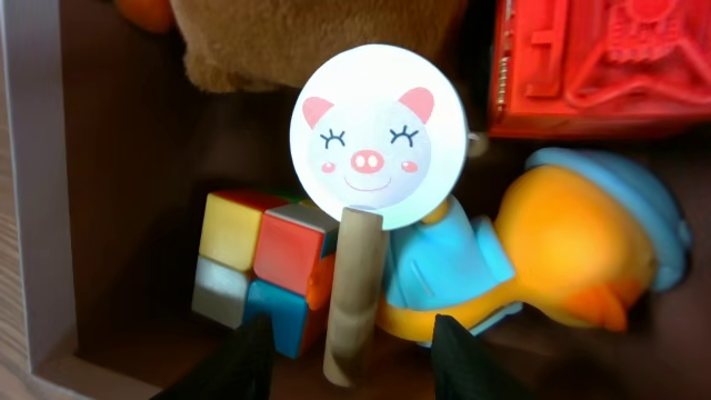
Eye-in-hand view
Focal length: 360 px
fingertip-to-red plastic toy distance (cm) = 8.2
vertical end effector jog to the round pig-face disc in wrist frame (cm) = up by 4.1
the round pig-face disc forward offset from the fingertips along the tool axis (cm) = 1.8
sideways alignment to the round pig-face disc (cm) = right by 0.5
